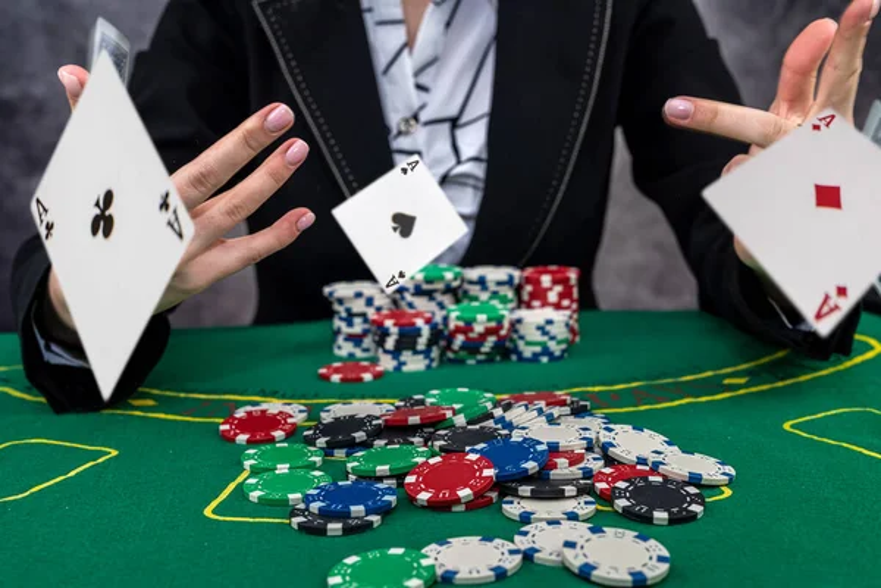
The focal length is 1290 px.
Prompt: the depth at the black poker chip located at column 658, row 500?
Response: I'd say 52.3 cm.

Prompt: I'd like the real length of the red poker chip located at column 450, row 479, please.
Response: 3.8 cm.

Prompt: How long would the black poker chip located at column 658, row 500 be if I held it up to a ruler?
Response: About 3.7 cm, I think.

